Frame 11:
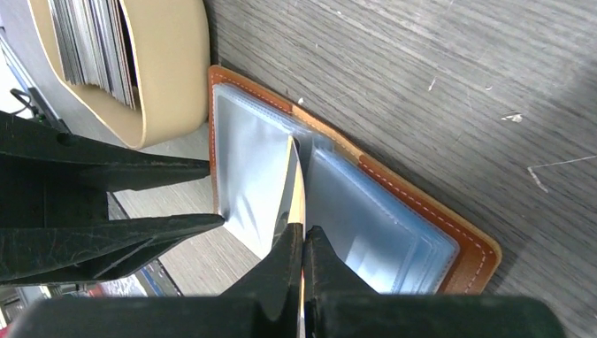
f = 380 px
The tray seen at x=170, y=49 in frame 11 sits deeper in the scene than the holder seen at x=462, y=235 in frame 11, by 6.2 centimeters.
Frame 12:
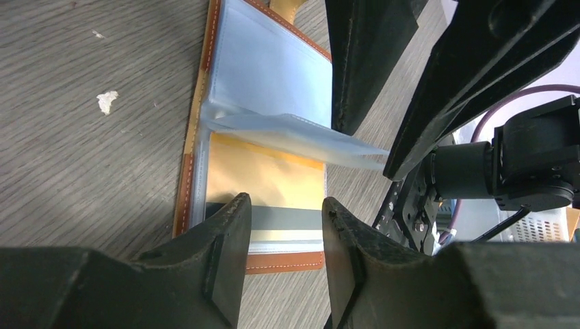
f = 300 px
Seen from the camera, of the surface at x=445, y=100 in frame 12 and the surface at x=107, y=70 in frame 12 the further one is the surface at x=107, y=70 in frame 12.
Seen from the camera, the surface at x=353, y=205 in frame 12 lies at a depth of 24.3 centimeters.
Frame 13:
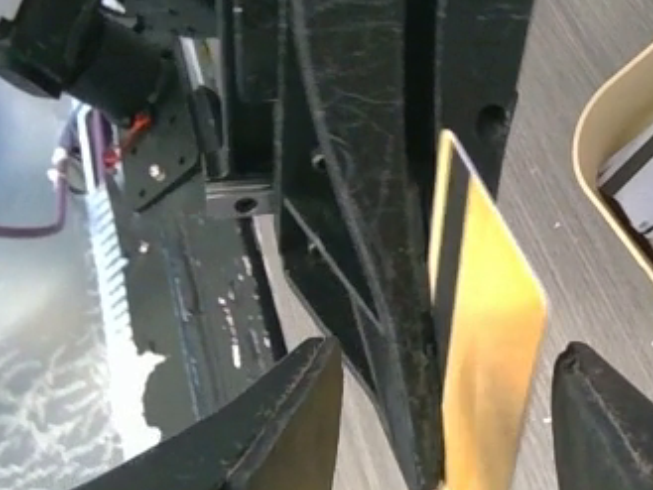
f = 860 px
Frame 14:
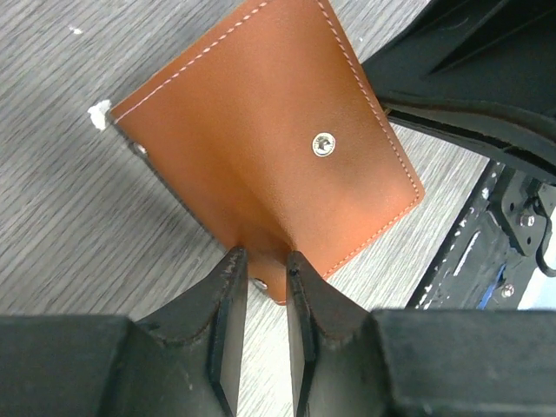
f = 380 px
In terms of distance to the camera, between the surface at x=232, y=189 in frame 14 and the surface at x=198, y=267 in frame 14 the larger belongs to the surface at x=198, y=267 in frame 14.
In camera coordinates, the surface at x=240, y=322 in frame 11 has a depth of 3.5 centimeters.
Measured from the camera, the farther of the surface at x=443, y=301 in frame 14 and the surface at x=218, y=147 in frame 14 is the surface at x=443, y=301 in frame 14.
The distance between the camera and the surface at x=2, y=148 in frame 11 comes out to 17.0 centimeters.
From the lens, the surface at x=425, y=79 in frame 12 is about 9.6 centimeters away.
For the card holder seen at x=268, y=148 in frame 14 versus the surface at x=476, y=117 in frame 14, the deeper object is the card holder seen at x=268, y=148 in frame 14.
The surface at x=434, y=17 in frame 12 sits 43.8 centimeters from the camera.
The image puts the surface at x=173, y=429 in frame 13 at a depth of 53.2 centimeters.
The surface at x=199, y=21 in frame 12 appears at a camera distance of 15.5 centimeters.
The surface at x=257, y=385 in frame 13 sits 12.2 centimeters from the camera.
